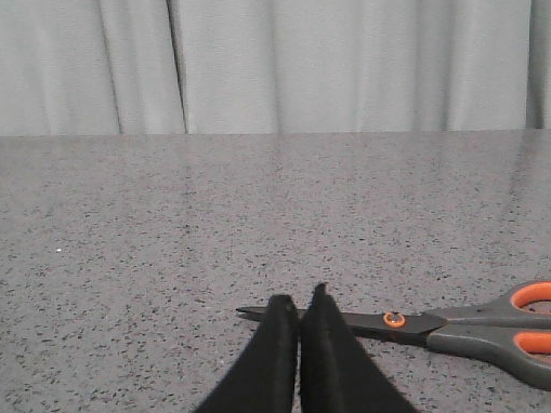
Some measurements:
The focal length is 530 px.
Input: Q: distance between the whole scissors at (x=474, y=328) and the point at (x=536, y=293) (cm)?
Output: 5.8 centimeters
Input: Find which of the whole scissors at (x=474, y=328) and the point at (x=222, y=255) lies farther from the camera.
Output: the point at (x=222, y=255)
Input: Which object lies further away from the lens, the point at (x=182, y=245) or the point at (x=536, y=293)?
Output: the point at (x=182, y=245)
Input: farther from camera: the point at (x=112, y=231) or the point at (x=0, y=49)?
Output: the point at (x=0, y=49)
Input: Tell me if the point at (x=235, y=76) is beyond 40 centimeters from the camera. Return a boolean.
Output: true
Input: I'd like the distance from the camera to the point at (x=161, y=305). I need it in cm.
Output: 29.6 centimeters
